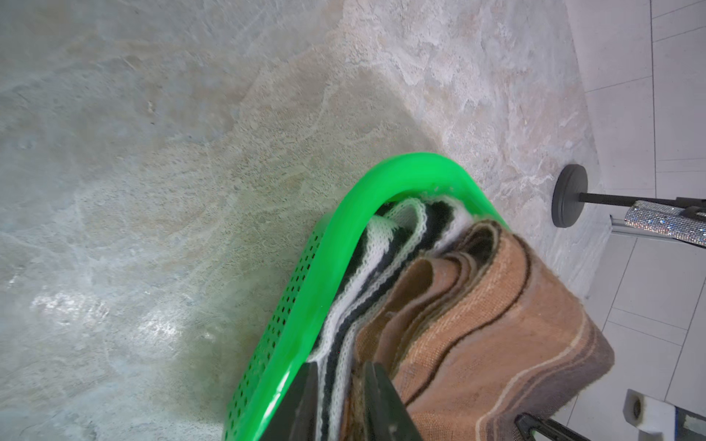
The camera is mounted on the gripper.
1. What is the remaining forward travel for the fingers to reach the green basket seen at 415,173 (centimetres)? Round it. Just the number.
8
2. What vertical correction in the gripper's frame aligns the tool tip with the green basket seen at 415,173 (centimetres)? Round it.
5 up
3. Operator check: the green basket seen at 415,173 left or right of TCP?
right
